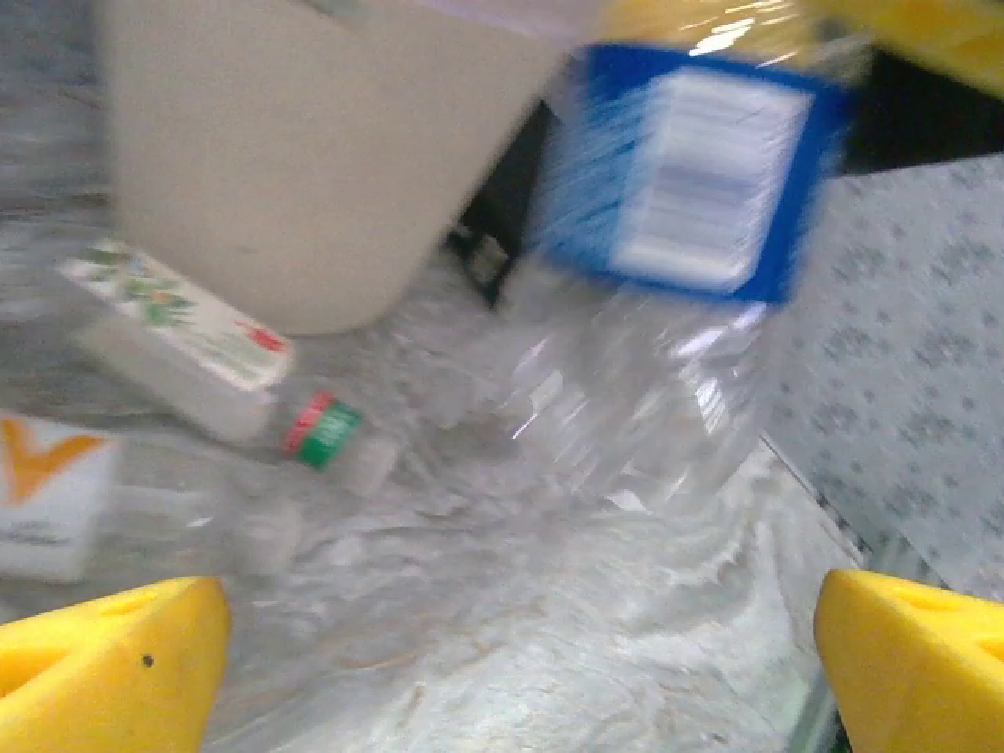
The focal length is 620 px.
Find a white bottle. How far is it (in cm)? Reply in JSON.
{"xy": [162, 333], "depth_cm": 31.8}
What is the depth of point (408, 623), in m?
0.354
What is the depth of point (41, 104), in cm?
44.0
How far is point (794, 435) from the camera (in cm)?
71.9
